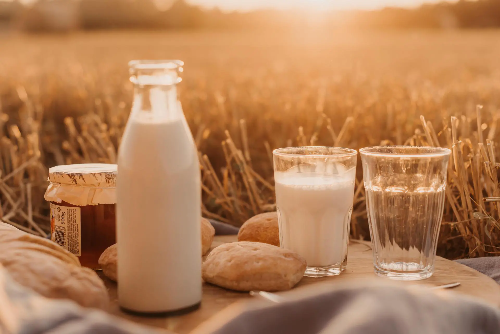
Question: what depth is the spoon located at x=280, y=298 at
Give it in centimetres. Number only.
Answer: 71.7

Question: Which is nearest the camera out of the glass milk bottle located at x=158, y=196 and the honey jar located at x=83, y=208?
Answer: glass milk bottle

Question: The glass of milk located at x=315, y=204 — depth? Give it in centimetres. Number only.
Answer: 82.2

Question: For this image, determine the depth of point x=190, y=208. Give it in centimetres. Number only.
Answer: 70.6

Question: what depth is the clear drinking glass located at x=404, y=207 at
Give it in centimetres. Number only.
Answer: 79.9

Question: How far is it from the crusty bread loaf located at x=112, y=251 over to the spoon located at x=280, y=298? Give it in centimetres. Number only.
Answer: 19.1

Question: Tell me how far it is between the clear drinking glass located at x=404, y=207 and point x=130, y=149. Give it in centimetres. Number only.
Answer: 27.9

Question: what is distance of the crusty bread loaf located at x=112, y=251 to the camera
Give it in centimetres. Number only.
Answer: 81.0

